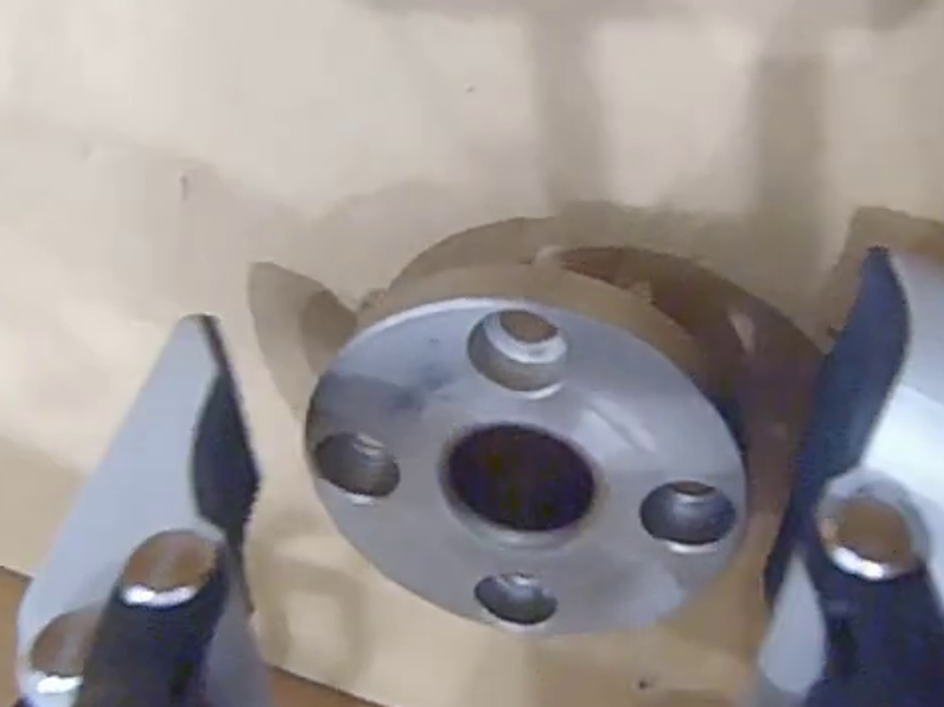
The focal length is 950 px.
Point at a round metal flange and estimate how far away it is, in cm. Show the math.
Position in the image: (521, 443)
Edge pixels: (312, 467), (738, 433)
Size in pixels = sqrt((738 - 312)^2 + (467 - 433)^2) = 427 px
Physical size: about 5.2 cm
Depth = focal length * physical size / size in pixels = 950 * 5.2 / 427 = 11.6 cm
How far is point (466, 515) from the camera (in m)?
0.117
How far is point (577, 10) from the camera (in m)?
0.103
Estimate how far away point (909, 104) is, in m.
0.101
